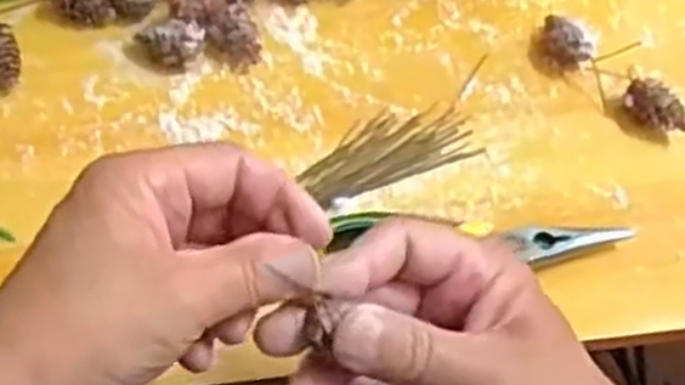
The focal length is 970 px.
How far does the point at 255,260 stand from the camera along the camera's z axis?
324mm

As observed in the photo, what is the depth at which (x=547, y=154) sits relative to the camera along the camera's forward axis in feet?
1.683

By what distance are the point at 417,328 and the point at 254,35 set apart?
221 millimetres

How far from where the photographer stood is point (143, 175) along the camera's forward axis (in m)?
0.321

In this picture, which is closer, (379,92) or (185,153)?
(185,153)

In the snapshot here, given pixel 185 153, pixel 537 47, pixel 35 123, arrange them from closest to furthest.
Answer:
pixel 185 153
pixel 35 123
pixel 537 47

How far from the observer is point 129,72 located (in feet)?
1.656

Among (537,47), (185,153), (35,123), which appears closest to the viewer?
(185,153)

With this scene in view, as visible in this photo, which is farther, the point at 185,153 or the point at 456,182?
the point at 456,182

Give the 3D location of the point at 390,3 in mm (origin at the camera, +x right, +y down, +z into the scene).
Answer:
(26, -107, 557)

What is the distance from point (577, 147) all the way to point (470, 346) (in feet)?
0.664

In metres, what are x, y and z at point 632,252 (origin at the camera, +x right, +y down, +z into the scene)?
(0.138, 0.029, 0.486)

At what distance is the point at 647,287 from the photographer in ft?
1.575

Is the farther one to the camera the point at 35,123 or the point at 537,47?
the point at 537,47

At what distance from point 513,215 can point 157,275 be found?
0.242 metres

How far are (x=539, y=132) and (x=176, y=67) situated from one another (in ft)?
0.629

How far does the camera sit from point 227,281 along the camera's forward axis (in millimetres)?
313

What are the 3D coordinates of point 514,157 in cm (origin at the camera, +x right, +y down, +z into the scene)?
(8.6, -1.8, 51.1)

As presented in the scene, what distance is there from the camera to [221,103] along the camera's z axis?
0.504m

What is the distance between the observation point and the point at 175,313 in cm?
29.9

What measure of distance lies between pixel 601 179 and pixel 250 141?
178 mm

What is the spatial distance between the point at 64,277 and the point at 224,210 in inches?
3.04

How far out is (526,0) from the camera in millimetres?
569
